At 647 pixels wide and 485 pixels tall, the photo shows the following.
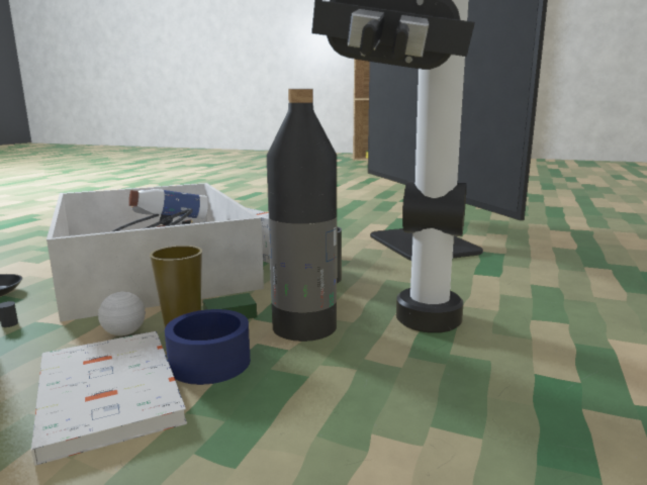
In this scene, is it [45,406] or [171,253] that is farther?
[171,253]

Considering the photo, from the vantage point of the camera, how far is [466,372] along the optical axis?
1.839ft

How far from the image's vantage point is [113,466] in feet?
1.371

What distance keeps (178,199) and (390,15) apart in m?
0.670

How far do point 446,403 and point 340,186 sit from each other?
137.6 cm

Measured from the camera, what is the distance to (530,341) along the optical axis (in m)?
0.634

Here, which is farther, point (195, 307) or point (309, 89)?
point (195, 307)

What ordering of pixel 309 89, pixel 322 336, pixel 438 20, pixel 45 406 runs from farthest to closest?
pixel 322 336 > pixel 309 89 > pixel 45 406 > pixel 438 20

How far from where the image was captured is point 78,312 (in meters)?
0.704

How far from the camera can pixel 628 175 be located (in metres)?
2.065

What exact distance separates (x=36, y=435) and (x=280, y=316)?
293mm

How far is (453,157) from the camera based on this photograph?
0.607 meters

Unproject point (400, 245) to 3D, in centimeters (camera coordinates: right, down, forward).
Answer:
(16.1, 0.5, 103.0)

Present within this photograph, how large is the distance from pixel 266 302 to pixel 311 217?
21.9 cm

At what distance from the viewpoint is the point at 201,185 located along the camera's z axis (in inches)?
44.31

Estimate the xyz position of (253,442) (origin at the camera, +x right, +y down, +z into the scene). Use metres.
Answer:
(-0.063, 0.180, 0.447)

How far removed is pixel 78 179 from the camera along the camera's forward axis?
2.035 meters

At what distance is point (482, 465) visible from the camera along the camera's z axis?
1.367 feet

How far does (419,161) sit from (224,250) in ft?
1.092

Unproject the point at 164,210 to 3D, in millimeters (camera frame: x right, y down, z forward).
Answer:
(-298, -60, 928)

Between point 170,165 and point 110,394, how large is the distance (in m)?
2.148

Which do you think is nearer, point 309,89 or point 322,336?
point 309,89

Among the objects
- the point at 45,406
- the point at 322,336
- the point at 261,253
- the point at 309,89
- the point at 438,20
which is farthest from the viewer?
the point at 261,253
